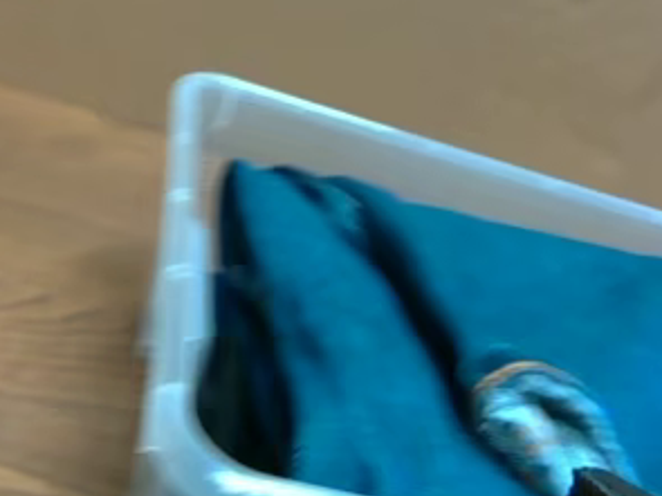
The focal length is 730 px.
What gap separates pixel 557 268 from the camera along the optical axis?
0.40 metres

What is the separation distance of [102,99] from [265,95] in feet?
0.89

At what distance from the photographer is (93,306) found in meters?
0.41

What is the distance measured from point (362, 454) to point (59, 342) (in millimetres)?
221

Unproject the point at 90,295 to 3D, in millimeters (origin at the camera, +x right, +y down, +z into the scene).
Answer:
(-142, 28, 415)

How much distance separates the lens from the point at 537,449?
232 millimetres

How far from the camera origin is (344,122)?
416 mm

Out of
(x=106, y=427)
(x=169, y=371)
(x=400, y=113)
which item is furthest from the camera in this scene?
(x=400, y=113)

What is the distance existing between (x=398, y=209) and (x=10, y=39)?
0.41 meters

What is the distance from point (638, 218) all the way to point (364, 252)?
8.96 inches

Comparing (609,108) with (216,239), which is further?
(609,108)

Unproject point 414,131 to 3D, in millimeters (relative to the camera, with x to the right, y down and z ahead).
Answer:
(70, -103, 666)

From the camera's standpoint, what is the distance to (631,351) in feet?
1.19

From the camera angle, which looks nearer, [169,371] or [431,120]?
[169,371]

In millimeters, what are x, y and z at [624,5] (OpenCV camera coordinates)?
(234, -197, 634)

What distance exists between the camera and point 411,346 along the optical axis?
0.26 m

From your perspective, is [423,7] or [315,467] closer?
[315,467]

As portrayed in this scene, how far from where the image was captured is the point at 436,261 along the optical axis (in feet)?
0.96

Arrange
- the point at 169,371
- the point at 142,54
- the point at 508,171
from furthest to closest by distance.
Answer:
the point at 142,54
the point at 508,171
the point at 169,371

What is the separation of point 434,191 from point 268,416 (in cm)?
24.0

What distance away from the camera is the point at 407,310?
28.3cm

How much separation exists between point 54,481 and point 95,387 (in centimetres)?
6.2

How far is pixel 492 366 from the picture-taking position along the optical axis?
236 mm
